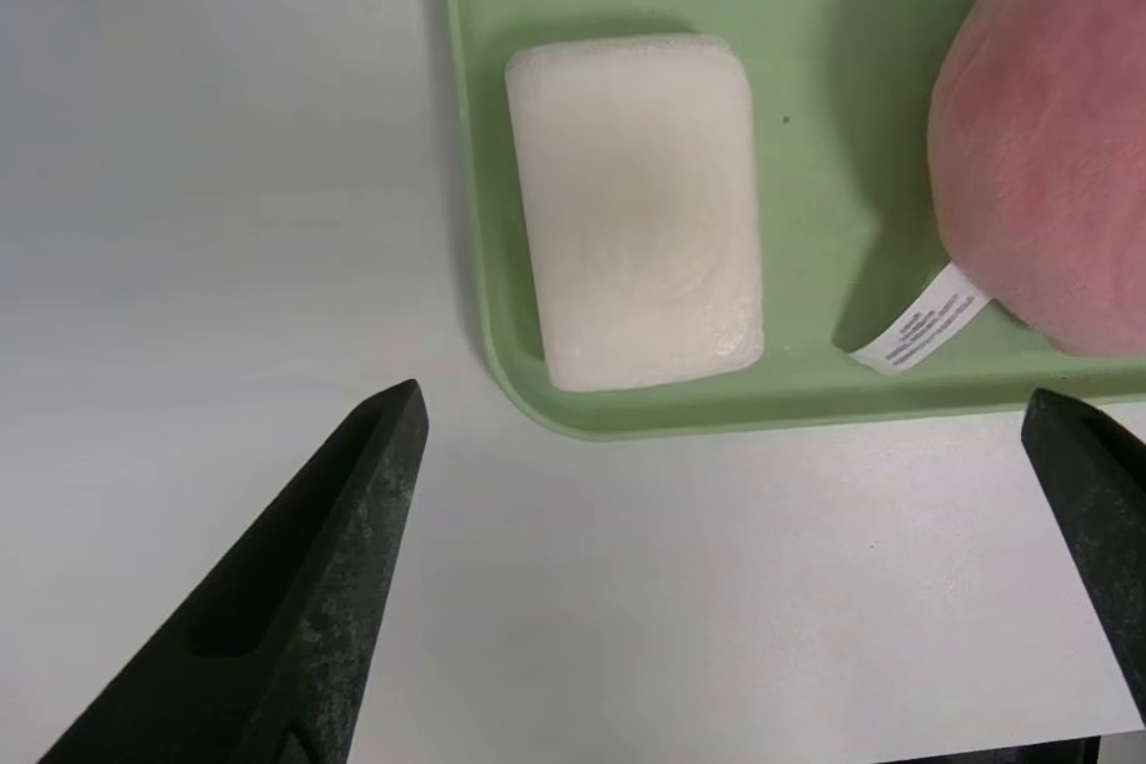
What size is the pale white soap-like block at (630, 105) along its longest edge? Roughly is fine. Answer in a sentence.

It comes to about 3 inches.

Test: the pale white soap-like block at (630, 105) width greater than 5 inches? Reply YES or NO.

NO.

